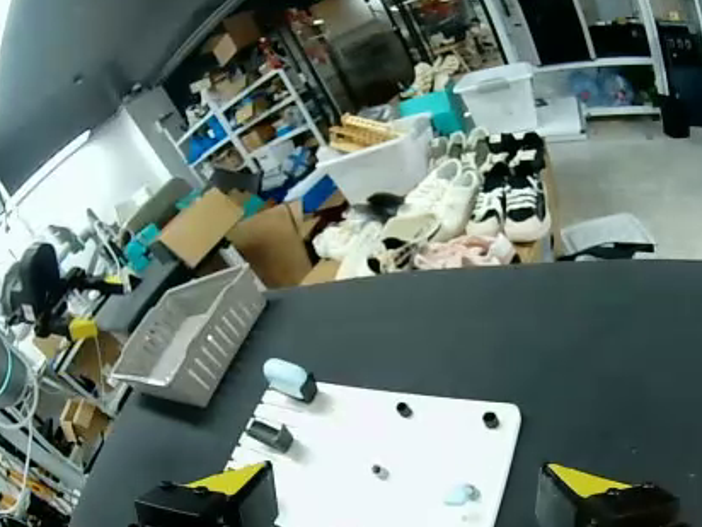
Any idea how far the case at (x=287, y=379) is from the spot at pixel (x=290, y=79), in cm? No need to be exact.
Somewhere around 354 centimeters.
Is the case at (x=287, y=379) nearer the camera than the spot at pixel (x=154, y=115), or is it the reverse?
Going with the case at (x=287, y=379).
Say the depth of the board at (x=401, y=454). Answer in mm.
The board at (x=401, y=454) sits about 264 millimeters away.
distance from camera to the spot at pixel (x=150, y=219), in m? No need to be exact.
I'd estimate 3.24 meters.
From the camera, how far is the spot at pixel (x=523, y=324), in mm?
The camera is 316 millimeters from the spot at pixel (x=523, y=324).
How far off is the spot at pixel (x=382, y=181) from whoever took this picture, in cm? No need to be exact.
I'd estimate 130 centimeters.
